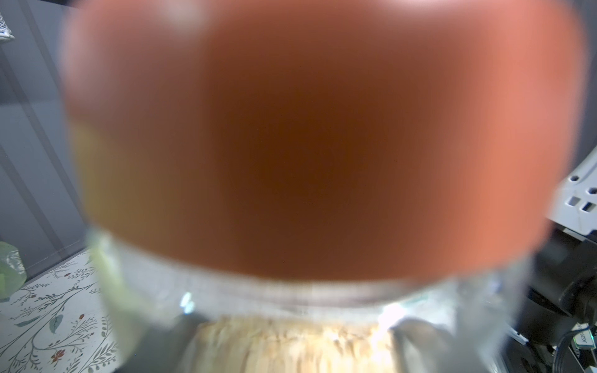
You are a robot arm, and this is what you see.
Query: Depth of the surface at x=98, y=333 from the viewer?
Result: about 11.8 in
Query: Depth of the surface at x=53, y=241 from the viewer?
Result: about 17.1 in
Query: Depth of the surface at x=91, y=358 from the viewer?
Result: about 10.7 in
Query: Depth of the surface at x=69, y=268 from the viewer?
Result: about 16.0 in
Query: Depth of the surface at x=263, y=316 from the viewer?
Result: about 3.1 in
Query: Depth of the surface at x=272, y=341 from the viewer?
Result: about 2.4 in
